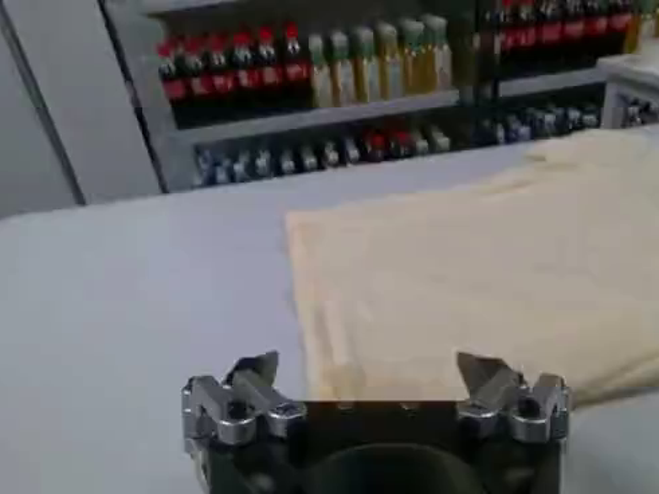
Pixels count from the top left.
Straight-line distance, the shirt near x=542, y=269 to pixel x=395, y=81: 1092 millimeters.
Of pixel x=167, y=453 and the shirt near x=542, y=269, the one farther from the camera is the shirt near x=542, y=269.
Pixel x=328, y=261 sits 432 millimeters from the camera.
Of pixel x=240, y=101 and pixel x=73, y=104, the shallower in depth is pixel x=240, y=101.
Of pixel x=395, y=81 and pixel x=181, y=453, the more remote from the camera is pixel x=395, y=81.
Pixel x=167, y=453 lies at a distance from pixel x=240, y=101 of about 1242 millimeters.
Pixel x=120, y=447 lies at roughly 271 millimeters from the camera.
